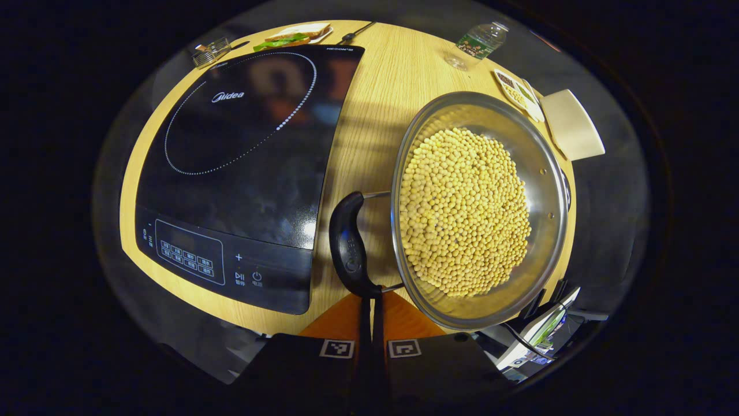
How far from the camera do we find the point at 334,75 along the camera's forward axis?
0.449ft

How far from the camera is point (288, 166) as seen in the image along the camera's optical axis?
0.417 feet

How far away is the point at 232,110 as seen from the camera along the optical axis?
0.376 feet

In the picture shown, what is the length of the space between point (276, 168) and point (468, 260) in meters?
0.209

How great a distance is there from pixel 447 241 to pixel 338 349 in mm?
153

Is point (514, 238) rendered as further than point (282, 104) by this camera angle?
Yes

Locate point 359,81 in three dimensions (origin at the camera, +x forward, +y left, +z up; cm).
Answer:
(18.5, 1.2, 19.4)

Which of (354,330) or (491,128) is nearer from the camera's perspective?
(354,330)

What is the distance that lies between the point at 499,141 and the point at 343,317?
0.894 feet

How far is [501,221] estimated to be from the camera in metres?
0.186

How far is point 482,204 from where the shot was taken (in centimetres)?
18.3

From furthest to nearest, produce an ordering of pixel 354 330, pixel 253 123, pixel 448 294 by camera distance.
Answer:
1. pixel 448 294
2. pixel 253 123
3. pixel 354 330

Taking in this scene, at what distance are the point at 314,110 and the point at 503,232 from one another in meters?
0.256

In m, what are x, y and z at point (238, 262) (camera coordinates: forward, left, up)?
(0.116, 0.104, -0.046)

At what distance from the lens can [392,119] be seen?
189 mm

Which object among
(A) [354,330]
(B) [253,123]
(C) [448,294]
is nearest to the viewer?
(A) [354,330]

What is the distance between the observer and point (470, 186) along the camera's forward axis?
18.2 cm

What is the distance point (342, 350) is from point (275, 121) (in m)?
0.180

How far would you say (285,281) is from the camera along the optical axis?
12.4 centimetres

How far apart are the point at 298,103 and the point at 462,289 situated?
0.267m

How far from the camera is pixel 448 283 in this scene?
167 millimetres

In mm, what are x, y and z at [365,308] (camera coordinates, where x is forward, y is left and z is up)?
(97, 2, -66)
